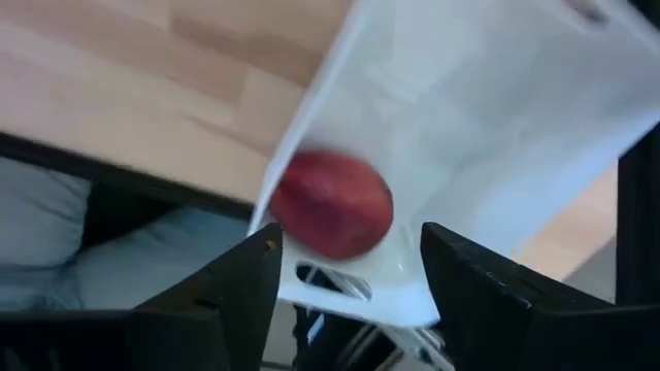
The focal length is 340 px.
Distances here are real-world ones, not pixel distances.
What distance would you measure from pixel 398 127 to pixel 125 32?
17.0 centimetres

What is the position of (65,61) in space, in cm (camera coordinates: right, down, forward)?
(-14.7, -7.0, 18.5)

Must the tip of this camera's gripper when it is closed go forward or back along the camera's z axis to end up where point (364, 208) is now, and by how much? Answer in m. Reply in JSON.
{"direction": "forward", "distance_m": 0.089}

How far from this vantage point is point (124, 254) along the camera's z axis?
0.53 m

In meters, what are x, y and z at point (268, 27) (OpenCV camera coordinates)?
(-0.034, -0.089, 0.187)

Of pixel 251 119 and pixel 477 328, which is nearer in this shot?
pixel 477 328

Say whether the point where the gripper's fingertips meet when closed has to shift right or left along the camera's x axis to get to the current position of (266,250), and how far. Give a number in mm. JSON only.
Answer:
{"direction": "left", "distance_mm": 26}

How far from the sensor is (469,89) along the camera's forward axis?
216mm

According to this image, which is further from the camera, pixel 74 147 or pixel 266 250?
pixel 74 147

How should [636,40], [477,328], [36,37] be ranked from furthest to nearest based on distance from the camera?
1. [36,37]
2. [636,40]
3. [477,328]

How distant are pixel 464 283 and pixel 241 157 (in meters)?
0.18

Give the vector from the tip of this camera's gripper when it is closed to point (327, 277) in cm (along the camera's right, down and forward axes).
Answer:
(-1.2, 4.2, 11.3)

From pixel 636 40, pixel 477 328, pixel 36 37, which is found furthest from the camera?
pixel 36 37

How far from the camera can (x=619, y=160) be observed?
16.4 cm

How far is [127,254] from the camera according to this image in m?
0.53

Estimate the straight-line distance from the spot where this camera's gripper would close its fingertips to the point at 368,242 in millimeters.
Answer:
100

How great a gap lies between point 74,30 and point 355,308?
228 millimetres

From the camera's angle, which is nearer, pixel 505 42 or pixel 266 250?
pixel 266 250

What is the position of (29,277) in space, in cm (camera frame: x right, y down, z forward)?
(-43.7, 13.4, 48.5)

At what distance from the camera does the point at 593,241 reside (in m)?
0.32

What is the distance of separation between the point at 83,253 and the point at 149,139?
45.4 centimetres

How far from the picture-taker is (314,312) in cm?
40.6

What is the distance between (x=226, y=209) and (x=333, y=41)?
0.464ft

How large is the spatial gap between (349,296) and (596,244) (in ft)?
0.86

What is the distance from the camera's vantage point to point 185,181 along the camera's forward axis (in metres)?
0.24

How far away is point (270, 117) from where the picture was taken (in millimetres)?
217

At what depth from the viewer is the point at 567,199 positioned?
0.596 ft
